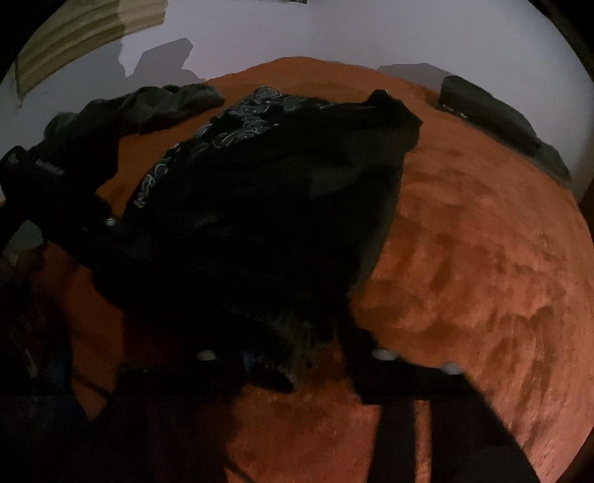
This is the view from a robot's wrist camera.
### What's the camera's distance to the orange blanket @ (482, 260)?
0.154 m.

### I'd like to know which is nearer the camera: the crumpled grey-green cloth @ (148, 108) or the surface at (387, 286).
The surface at (387, 286).

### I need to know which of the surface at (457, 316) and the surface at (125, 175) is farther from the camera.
The surface at (125, 175).

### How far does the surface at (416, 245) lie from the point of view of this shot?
0.164 m.

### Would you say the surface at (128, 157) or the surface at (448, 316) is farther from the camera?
The surface at (128, 157).

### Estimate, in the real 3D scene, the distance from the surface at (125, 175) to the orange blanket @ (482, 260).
0.424 m.

